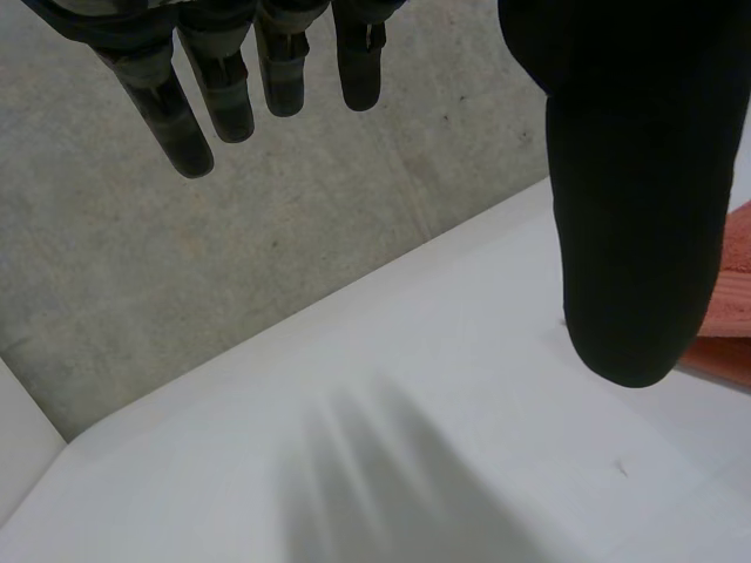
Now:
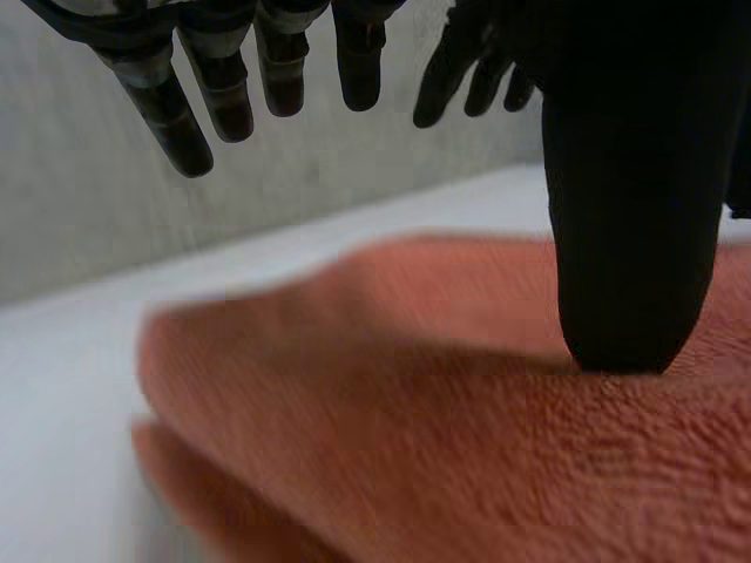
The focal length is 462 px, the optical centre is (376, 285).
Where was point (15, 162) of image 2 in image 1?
[305, 187]
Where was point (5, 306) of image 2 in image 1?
[314, 302]
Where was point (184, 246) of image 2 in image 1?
[430, 230]
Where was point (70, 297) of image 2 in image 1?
[360, 286]
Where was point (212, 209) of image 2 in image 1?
[447, 192]
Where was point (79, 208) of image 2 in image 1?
[350, 213]
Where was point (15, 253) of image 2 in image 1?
[314, 259]
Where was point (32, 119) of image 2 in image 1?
[310, 150]
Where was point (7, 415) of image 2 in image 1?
[400, 362]
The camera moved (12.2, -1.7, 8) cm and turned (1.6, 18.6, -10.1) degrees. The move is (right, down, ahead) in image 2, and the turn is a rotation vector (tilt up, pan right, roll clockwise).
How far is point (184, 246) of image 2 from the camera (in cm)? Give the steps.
In image 1: (430, 230)
Lens distortion: small
Corrected for the turn = (430, 230) rotated by (-1.6, -18.6, 10.1) degrees = (287, 240)
Shift in x = 287 - 184 = 103 px
Pixels from centre = 287 - 376 = -89 px
Depth = (focal length · move right - pixels from centre · move ahead) / shift = (462 · 12.2 - (-89) · 8) / 103 = (5636.4 - (-712)) / 103 = 6348.4 / 103 = 61.6 cm
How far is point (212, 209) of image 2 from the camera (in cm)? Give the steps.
In image 1: (447, 192)
Lens distortion: small
Corrected for the turn = (447, 192) rotated by (-1.6, -18.6, 10.1) degrees = (311, 206)
Shift in x = 311 - 212 = 99 px
Pixels from centre = 311 - 376 = -65 px
Depth = (focal length · move right - pixels from centre · move ahead) / shift = (462 · 12.2 - (-65) · 8) / 99 = (5636.4 - (-520)) / 99 = 6156.4 / 99 = 62.2 cm
